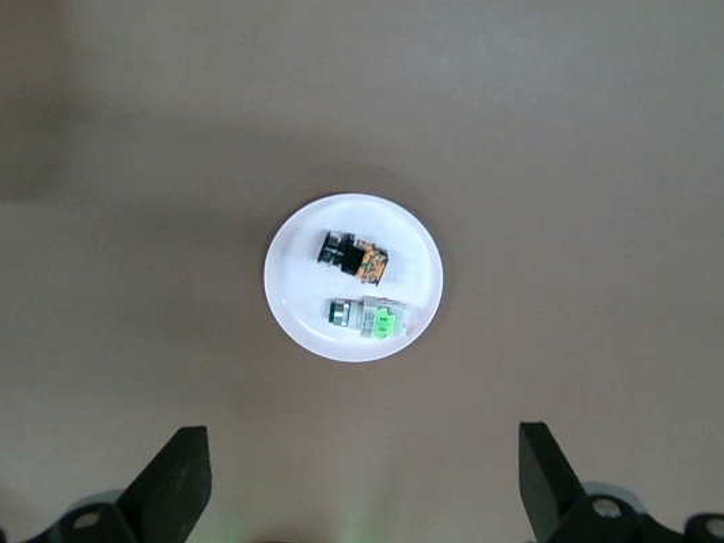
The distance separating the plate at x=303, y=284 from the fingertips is 40 cm.
